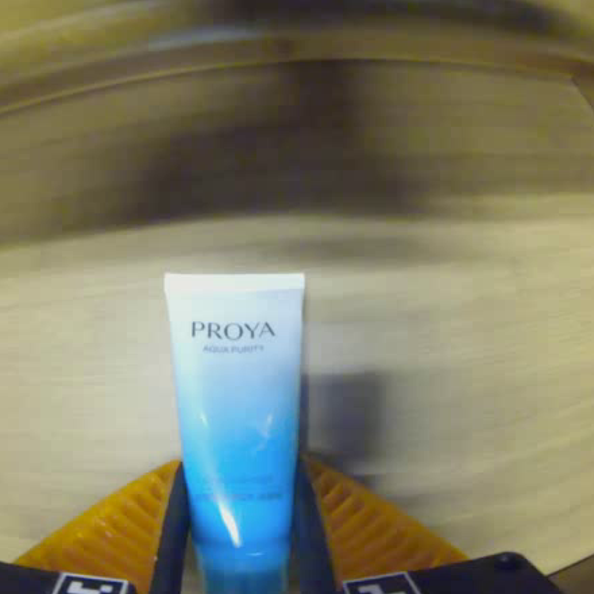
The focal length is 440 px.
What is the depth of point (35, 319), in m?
0.167
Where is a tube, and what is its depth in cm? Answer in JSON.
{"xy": [235, 411], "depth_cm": 11.8}
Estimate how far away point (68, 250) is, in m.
0.174
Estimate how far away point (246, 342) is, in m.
0.117
